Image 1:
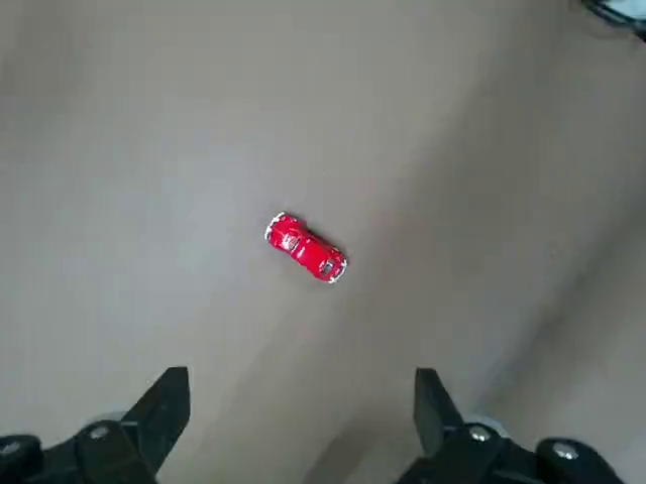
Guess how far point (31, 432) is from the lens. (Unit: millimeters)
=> Point (31, 432) has a depth from the camera of 590 millimetres.
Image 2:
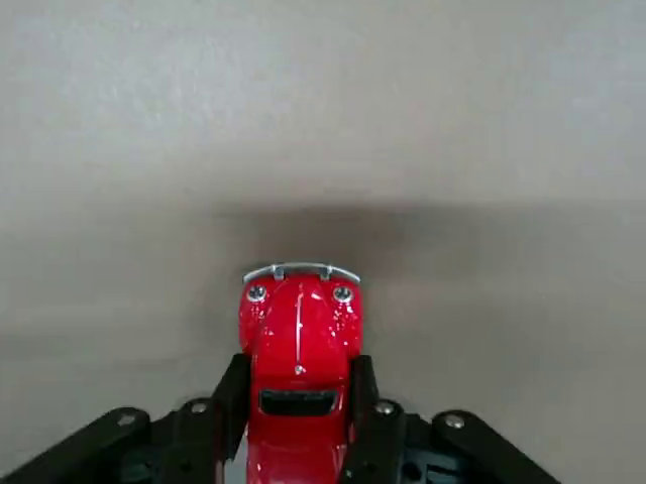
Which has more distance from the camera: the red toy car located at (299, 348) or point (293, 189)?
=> Of point (293, 189) and the red toy car located at (299, 348), the one with the larger depth is point (293, 189).
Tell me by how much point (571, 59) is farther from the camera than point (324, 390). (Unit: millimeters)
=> Point (571, 59) is farther from the camera than point (324, 390) by 21 millimetres.
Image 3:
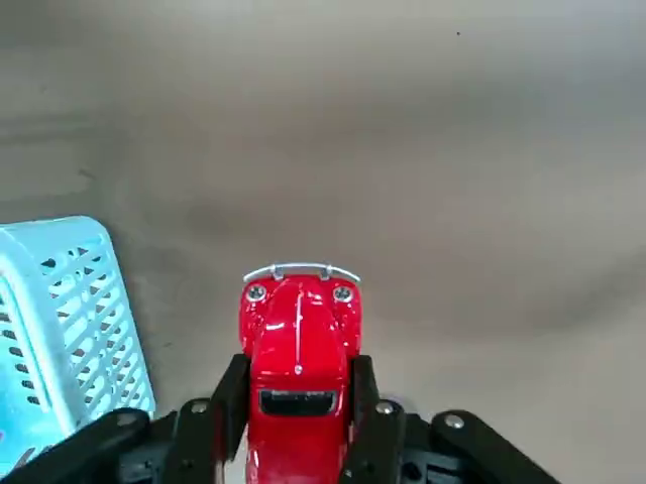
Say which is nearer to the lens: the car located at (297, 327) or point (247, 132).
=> Checking the car located at (297, 327) against point (247, 132), the one with less depth is the car located at (297, 327).
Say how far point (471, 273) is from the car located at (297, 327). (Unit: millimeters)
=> The car located at (297, 327) lies at a distance from point (471, 273) of about 349 millimetres.
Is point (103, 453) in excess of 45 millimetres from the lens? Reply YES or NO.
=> YES
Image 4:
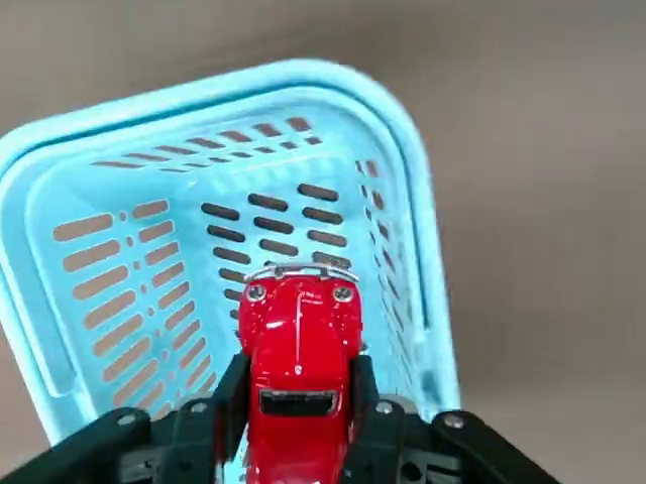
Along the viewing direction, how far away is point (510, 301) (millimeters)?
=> Point (510, 301) lies at roughly 369 millimetres from the camera.
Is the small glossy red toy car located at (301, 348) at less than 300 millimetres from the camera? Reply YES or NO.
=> YES
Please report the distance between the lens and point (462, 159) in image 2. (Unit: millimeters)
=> The camera is separated from point (462, 159) in image 2 by 159 millimetres.
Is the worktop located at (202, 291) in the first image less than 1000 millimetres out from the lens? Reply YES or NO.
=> YES
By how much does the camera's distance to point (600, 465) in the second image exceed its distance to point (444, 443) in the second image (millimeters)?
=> The difference in camera distance, point (600, 465) in the second image minus point (444, 443) in the second image, is 98 millimetres.
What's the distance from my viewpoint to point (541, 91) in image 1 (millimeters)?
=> Point (541, 91) in image 1 lies at roughly 500 millimetres from the camera.
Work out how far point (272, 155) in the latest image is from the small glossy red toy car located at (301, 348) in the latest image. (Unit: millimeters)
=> The real-world distance between point (272, 155) in the latest image and the small glossy red toy car located at (301, 348) in the latest image is approximately 239 millimetres.
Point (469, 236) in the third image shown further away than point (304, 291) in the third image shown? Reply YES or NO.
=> YES
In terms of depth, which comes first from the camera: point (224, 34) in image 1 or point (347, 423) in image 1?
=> Of point (224, 34) in image 1 and point (347, 423) in image 1, nearest the camera position is point (224, 34) in image 1.
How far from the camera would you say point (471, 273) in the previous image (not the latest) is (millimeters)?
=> Looking through the camera, point (471, 273) in the previous image (not the latest) is about 440 millimetres away.
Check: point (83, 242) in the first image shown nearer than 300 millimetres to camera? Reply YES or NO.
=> NO
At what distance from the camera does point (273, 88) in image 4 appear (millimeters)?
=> The depth of point (273, 88) in image 4 is 171 millimetres.
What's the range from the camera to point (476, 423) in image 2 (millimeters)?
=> The camera is separated from point (476, 423) in image 2 by 100 millimetres.
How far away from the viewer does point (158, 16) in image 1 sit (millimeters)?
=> In camera coordinates, point (158, 16) in image 1 has a depth of 489 millimetres.
